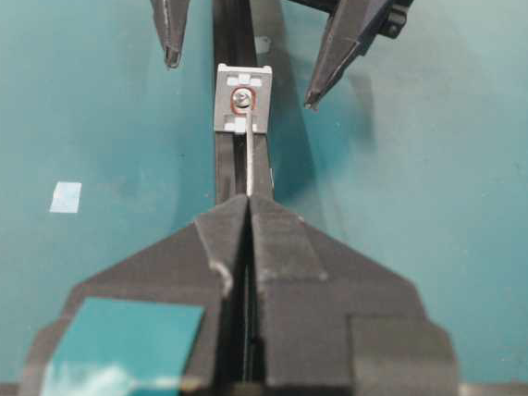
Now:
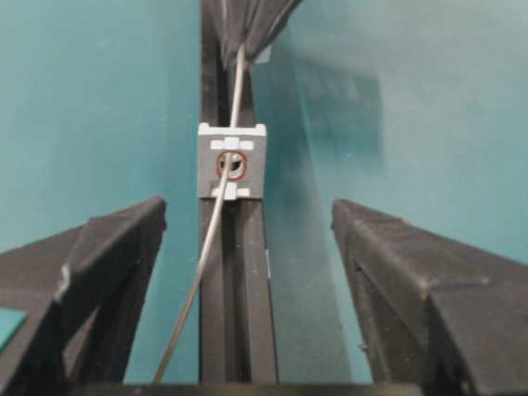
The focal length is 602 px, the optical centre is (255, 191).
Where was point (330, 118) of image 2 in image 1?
hidden
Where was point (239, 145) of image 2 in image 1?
[249, 82]
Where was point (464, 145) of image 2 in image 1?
[438, 120]
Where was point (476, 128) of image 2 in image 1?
[449, 108]
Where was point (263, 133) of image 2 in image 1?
[269, 72]
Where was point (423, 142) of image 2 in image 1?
[402, 117]
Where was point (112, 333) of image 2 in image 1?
on the gripper
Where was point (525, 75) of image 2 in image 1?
[493, 69]
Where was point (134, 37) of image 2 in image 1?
[151, 29]
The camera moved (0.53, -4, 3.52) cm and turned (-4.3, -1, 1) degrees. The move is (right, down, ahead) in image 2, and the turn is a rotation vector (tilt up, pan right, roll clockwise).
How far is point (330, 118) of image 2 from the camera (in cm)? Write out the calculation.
In image 1: hidden, so can't triangulate
Estimated depth ~ 26.9 cm
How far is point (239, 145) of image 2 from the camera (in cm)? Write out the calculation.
In image 1: (249, 82)
Lens distortion: small
Without the rotation = (249, 82) rotated by (4.3, 1, -1) degrees = (257, 35)
Parallax in y = 35 - 145 = -110 px
Pixels from centre = 35 - 191 = -156 px
Depth = (focal length * move down - pixels from centre * move ahead) / parallax = (602 * (-4) - (-156) * 3.52) / (-110) = (-2408 - (-549.12)) / (-110) = -1858.88 / (-110) = 16.9 cm
